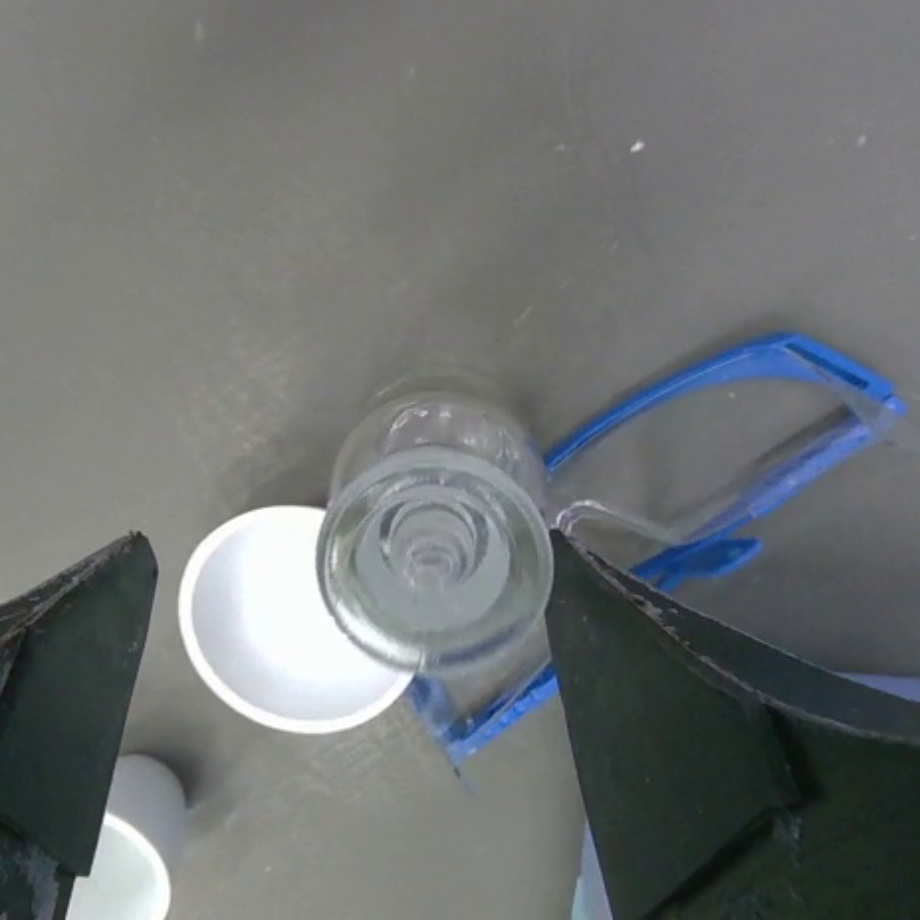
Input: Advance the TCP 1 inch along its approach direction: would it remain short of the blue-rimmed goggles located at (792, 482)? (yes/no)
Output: yes
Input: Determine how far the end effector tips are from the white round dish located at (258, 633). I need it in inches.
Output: 3.0
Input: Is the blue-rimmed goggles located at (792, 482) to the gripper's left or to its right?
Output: right
